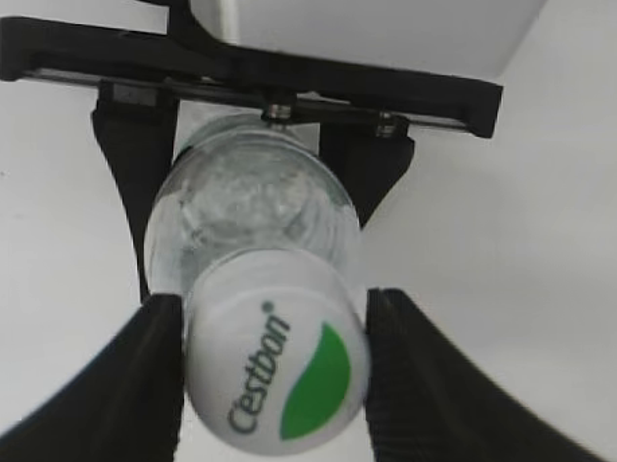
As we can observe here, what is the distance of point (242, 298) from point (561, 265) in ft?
0.75

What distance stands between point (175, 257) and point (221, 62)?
5.5 centimetres

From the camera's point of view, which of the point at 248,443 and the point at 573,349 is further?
the point at 573,349

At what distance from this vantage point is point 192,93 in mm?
193

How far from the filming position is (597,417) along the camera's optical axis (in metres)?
0.30

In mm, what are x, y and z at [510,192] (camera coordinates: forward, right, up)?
(286, 86, 17)

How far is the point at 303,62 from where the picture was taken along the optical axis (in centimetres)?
17.0

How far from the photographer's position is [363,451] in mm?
295

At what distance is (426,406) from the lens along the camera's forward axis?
0.08m

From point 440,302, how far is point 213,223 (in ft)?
0.53

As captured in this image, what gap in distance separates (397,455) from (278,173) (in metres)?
0.08

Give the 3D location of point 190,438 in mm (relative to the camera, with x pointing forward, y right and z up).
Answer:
(289, -51, -90)

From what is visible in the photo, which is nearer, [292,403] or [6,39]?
[292,403]

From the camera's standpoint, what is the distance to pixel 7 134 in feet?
0.87

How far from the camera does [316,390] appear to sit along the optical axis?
0.330 ft

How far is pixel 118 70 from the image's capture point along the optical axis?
19.0cm

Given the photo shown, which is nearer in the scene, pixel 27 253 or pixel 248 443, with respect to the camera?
pixel 248 443

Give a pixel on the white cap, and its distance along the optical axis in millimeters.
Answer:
[277, 361], 99 millimeters
